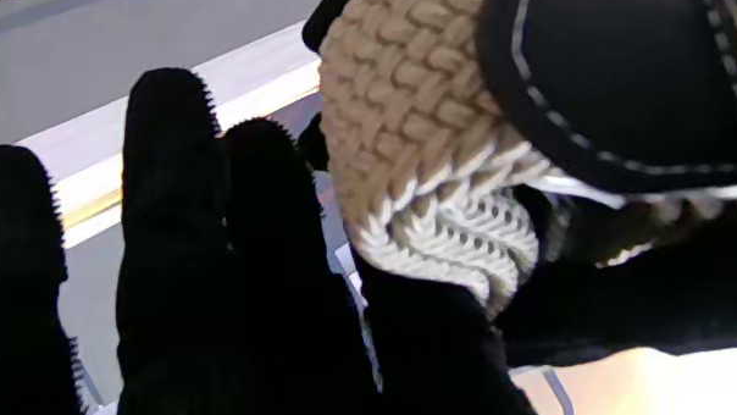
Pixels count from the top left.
pixel (570,411) range from camera ... 532 mm.
pixel (160,6) range from camera ... 426 mm.
pixel (120,55) range from camera ... 408 mm.
pixel (535,317) range from camera ... 146 mm.
pixel (611,325) range from camera ... 139 mm.
pixel (266,84) range from camera ... 453 mm.
